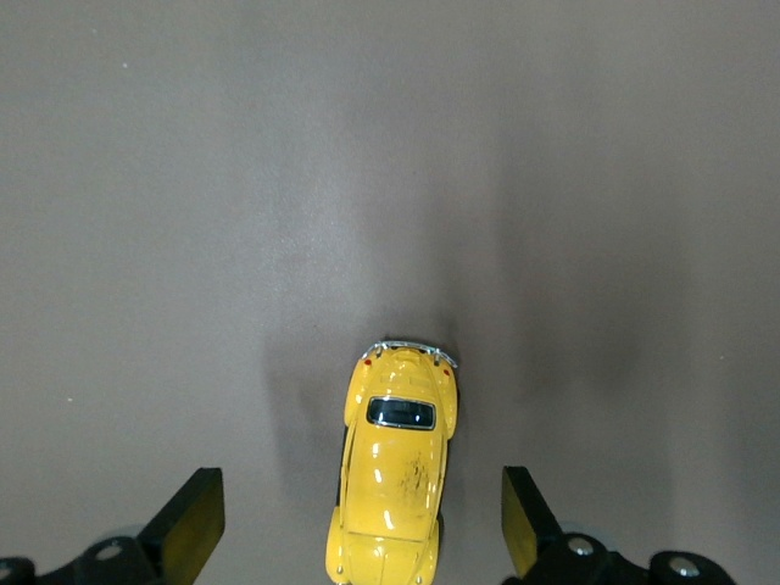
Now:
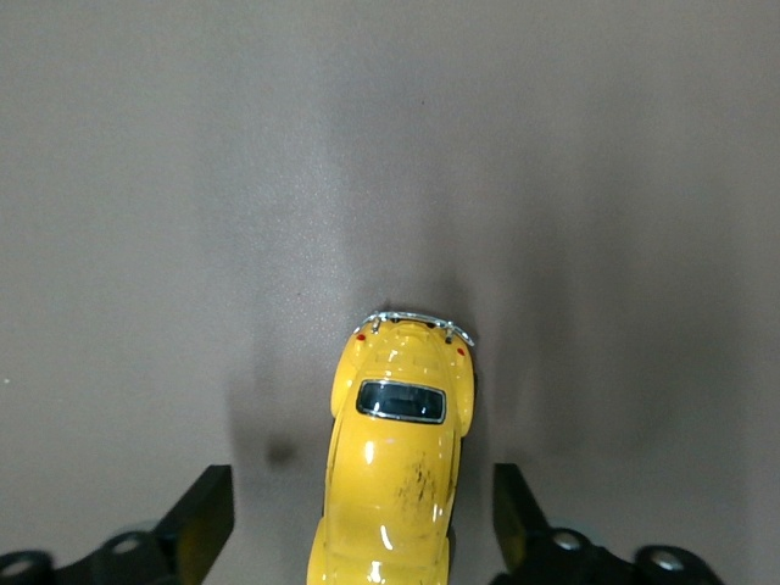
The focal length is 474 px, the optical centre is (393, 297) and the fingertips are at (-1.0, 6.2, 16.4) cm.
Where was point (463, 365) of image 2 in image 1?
[448, 382]
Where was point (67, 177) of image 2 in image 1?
[121, 231]
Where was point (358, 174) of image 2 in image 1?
[363, 230]
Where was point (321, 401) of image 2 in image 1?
[334, 411]
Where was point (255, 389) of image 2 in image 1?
[280, 402]
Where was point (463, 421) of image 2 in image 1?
[449, 426]
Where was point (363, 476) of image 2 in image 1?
[371, 471]
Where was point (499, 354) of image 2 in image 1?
[478, 373]
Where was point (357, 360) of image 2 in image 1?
[365, 380]
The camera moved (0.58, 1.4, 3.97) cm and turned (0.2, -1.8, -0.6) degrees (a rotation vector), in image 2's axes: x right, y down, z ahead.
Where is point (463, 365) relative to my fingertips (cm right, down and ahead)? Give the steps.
Match in image 1: (448, 382)
Lens distortion: small
Corrected for the turn = (448, 382) rotated by (-0.2, 1.8, 0.6) degrees = (462, 385)
Parallax in y = 385 − 365 = 20 px
Pixels from centre = 385 − 297 = 88 px
Depth = (focal length × move down − pixels from centre × move ahead) / parallax = (474 × 1.4 − 88 × 3.97) / 20 = (663.6 − 349.36) / 20 = 314.24 / 20 = 15.7 cm
Right of the camera = (x − centre x) × depth / focal length = (463 − 393) × 15.7 / 474 = 2.3 cm
Down from the camera = (y − centre y) × depth / focal length = (365 − 297) × 15.7 / 474 = 2.3 cm
Offset = (right, down, depth) − fingertips = (2.3, 2.3, 15.7) − (-1.0, 6.2, 16.4) = (3.3, -3.9, -0.7) cm
Between the fingers? no
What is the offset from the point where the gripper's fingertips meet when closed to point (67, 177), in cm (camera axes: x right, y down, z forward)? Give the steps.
Match in image 1: (121, 231)
Lens distortion: small
Corrected for the turn = (121, 231) rotated by (-0.2, 1.8, 0.6) degrees = (141, 231)
Parallax in x = 141 − 67 = 74 px
Pixels from centre = 141 − 393 = -252 px
Depth = (focal length × move right − pixels from centre × move ahead) / parallax = (474 × 0.58 − (-252) × 3.97) / 74 = (274.92 − (-1000.44)) / 74 = 1275.36 / 74 = 17.2 cm
Right of the camera ≈ -12.0 cm
Down from the camera ≈ -4.5 cm
Offset = (right, down, depth) − fingertips = (-12.0, -4.5, 17.2) − (-1.0, 6.2, 16.4) = (-11.0, -10.7, 0.8) cm
Between the fingers? no
